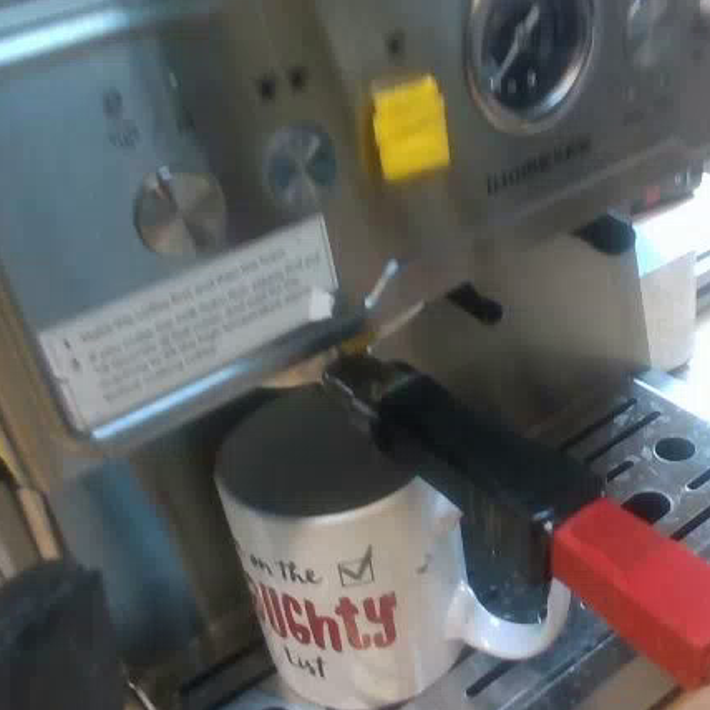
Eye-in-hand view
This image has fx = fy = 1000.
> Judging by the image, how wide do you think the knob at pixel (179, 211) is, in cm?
My estimate is 2.0 cm.
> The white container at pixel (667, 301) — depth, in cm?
Around 59.0 cm.
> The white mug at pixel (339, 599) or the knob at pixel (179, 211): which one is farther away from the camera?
The white mug.
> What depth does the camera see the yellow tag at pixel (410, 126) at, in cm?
I'd say 23.9 cm.
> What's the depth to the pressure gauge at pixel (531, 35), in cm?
Roughly 26.1 cm from the viewpoint.
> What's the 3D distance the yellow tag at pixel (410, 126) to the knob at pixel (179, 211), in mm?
Around 59 mm, point to point.
